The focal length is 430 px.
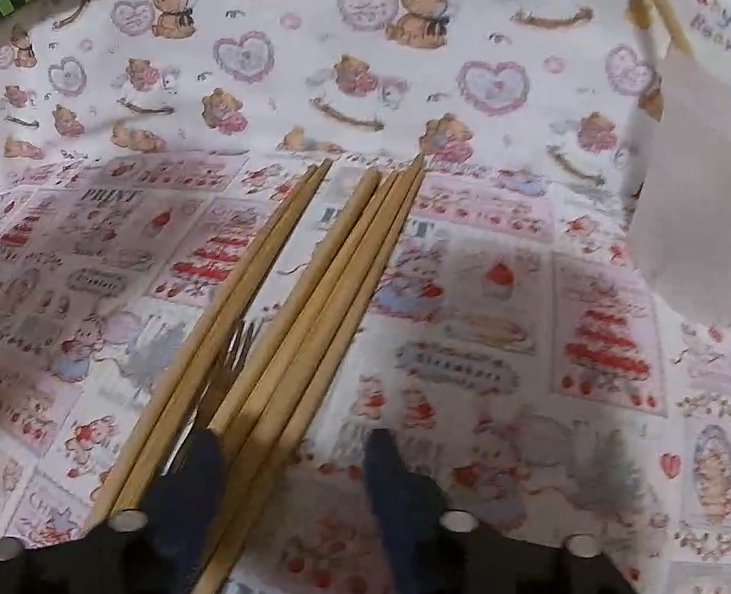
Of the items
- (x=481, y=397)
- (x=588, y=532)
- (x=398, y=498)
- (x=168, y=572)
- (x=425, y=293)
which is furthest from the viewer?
(x=425, y=293)

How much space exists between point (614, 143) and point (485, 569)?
0.221 metres

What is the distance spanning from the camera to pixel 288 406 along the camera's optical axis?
139 millimetres

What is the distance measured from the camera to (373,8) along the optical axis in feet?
0.564

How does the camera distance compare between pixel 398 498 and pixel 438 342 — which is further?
pixel 438 342

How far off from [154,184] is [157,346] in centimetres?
13.0

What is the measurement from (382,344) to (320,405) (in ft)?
0.108

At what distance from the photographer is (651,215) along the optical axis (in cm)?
16.6

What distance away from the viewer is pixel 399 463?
0.097 metres

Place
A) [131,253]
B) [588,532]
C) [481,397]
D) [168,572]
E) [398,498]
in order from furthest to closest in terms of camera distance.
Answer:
1. [131,253]
2. [481,397]
3. [588,532]
4. [398,498]
5. [168,572]

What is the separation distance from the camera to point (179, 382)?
14.5cm

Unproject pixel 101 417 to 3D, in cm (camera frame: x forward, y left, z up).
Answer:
(13.9, 10.2, -4.7)

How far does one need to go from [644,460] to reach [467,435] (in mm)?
70

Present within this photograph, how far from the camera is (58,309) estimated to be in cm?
17.7

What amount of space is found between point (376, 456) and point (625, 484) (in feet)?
0.308

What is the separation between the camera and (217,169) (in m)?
0.243

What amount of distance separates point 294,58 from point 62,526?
0.242 metres

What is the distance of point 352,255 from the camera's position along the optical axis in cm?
18.3

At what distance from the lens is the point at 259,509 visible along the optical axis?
118mm

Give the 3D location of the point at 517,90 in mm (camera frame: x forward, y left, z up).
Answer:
(192, -81, 105)

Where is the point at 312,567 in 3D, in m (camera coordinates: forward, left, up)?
(0.108, 0.013, -0.080)

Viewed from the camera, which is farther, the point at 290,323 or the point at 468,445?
the point at 290,323
